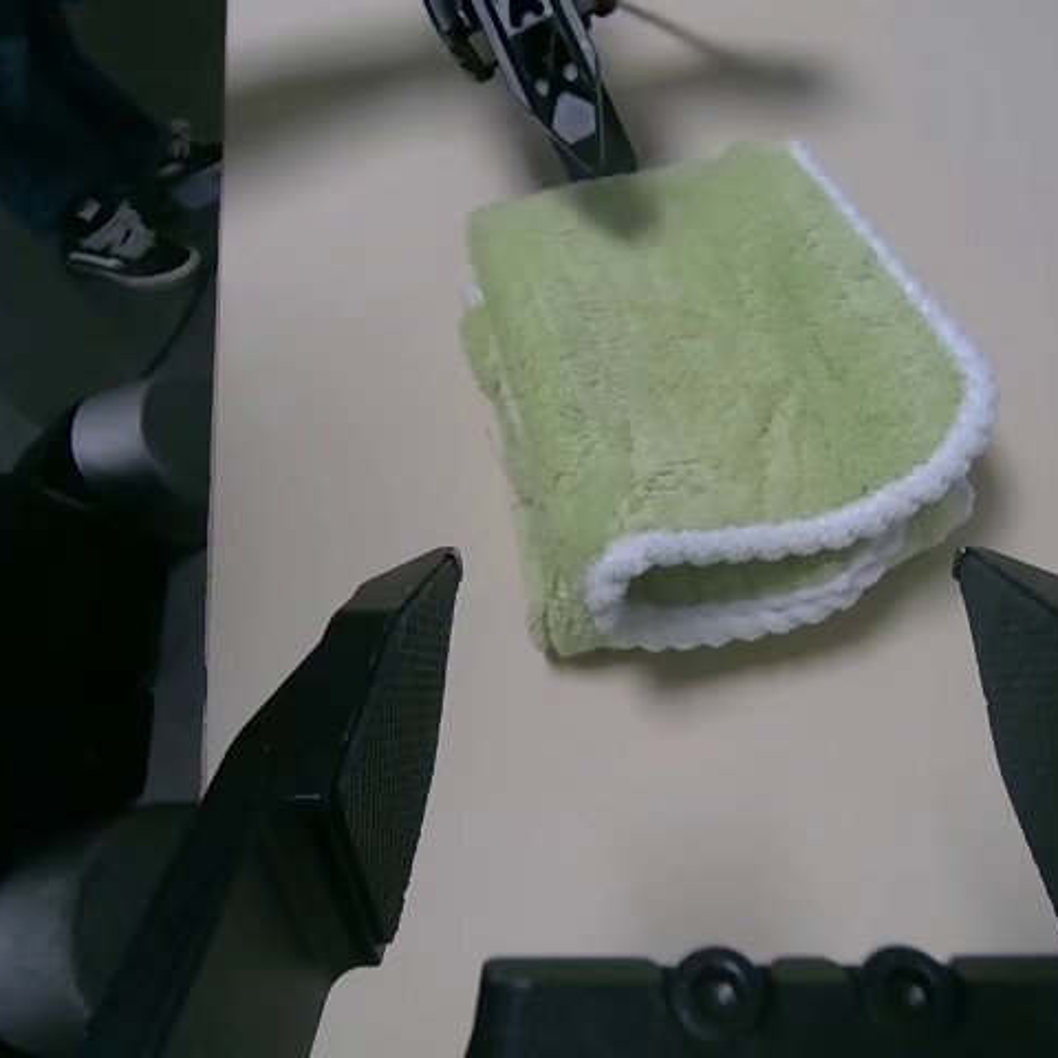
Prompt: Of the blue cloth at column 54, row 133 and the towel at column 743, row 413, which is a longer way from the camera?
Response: the blue cloth

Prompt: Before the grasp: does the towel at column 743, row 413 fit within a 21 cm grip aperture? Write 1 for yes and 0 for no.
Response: 1

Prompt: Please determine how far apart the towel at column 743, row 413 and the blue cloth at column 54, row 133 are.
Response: 1239 mm

